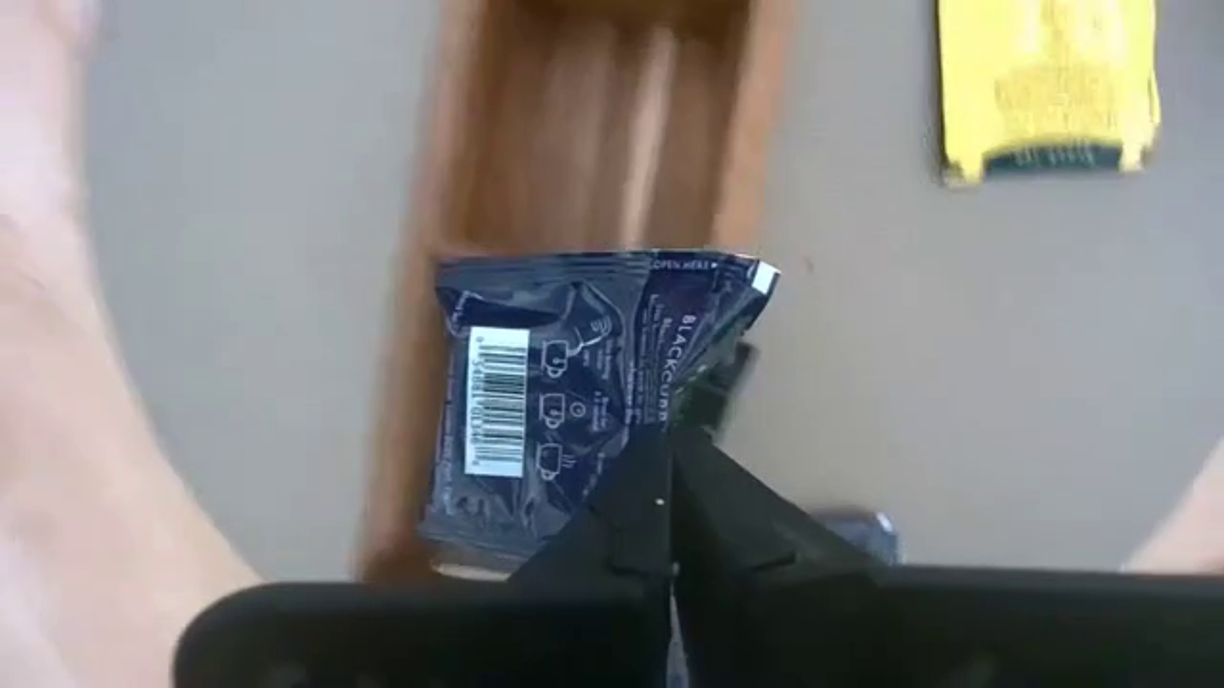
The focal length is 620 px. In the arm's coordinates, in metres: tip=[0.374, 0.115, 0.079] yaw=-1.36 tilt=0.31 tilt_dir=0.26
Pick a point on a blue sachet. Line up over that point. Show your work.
Blue sachet: at (588, 331)
Spot straight below the gripper: (644, 392)
Error right in the image ≈ -0.014 m
Error up in the image ≈ 0.020 m
Image right, in the arm's axes = (cos(yaw), sin(yaw)) = (cos(-1.36), sin(-1.36)) = (0.209, -0.978)
Image up, in the arm's axes = (-sin(yaw), cos(yaw)) = (0.978, 0.209)
Move = error right × image right + error up × image up = -0.014 × (0.209, -0.978) + 0.020 × (0.978, 0.209) = (0.017, 0.018) m
Target = tip + move = (0.374, 0.115) + (0.017, 0.018) = (0.391, 0.133) m
Distance to move = √(0.017² + 0.018²) = 0.025 m
Lined up to begin with (within 0.02 m)? 0.025 ≥ 0.02, so no
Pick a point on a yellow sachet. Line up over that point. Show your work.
Yellow sachet: at (1047, 60)
Spot straight below the gripper: (644, 392)
Error right in the image ≈ 0.120 m
Error up in the image ≈ 0.101 m
Image right, in the arm's axes = (cos(yaw), sin(yaw)) = (cos(-1.36), sin(-1.36)) = (0.209, -0.978)
Image up, in the arm's axes = (-sin(yaw), cos(yaw)) = (0.978, 0.209)
Move = error right × image right + error up × image up = 0.120 × (0.209, -0.978) + 0.101 × (0.978, 0.209) = (0.124, -0.096) m
Target = tip + move = (0.374, 0.115) + (0.124, -0.096) = (0.498, 0.019) m
Distance to move = √(0.124² + (-0.096)²) = 0.157 m
Lined up to begin with (within 0.02 m)? 0.157 ≥ 0.02, so no
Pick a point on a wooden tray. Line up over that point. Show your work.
Wooden tray: at (597, 144)
Spot straight below the gripper: (644, 392)
Error right in the image ≈ -0.015 m
Error up in the image ≈ 0.075 m
Image right, in the arm's axes = (cos(yaw), sin(yaw)) = (cos(-1.36), sin(-1.36)) = (0.209, -0.978)
Image up, in the arm's axes = (-sin(yaw), cos(yaw)) = (0.978, 0.209)
Move = error right × image right + error up × image up = -0.015 × (0.209, -0.978) + 0.075 × (0.978, 0.209) = (0.070, 0.030) m
Target = tip + move = (0.374, 0.115) + (0.070, 0.030) = (0.444, 0.145) m
Distance to move = √(0.070² + 0.030²) = 0.076 m
Lined up to begin with (within 0.02 m)? 0.076 ≥ 0.02, so no
